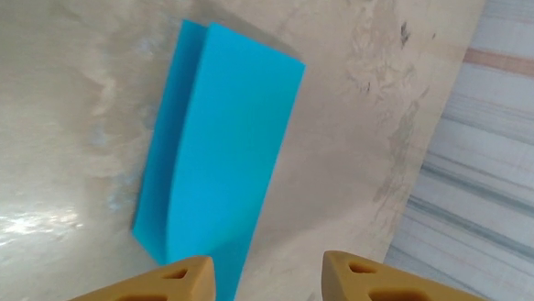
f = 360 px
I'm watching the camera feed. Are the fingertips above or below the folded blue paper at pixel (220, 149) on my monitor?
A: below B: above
A

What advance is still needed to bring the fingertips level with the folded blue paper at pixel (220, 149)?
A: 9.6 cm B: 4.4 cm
A

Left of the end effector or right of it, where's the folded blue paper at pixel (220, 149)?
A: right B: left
B

